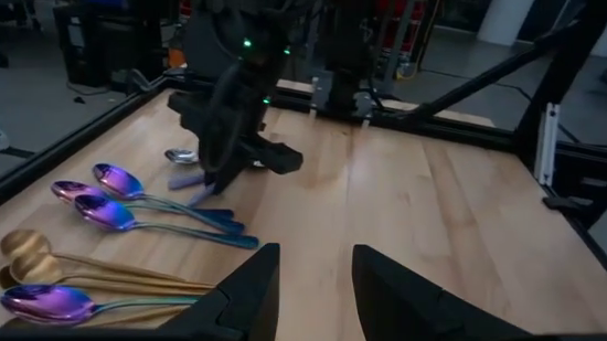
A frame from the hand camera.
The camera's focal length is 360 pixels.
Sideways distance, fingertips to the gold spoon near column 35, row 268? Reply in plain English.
Seen from the wrist camera, the gold spoon near column 35, row 268 is offset from the fingertips by 23.7 centimetres left.
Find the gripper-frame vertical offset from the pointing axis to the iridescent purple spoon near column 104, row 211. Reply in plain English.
The gripper's vertical error to the iridescent purple spoon near column 104, row 211, expressed in its own frame, is 8.4 centimetres down.
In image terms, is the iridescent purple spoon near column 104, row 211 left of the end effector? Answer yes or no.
Yes.
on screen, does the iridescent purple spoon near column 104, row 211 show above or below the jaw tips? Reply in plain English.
In the picture, the iridescent purple spoon near column 104, row 211 is above the jaw tips.
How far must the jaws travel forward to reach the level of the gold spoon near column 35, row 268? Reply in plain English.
The approach depth from the fingertips to the gold spoon near column 35, row 268 is about 17.9 centimetres.
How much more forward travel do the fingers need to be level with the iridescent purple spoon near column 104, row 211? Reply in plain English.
The axial distance from the jaws to the iridescent purple spoon near column 104, row 211 is 25.8 centimetres.
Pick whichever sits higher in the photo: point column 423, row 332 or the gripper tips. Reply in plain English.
The gripper tips are higher in the photo.
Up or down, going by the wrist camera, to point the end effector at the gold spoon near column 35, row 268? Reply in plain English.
Aiming the end effector at the gold spoon near column 35, row 268 requires, in the camera image, a move down.
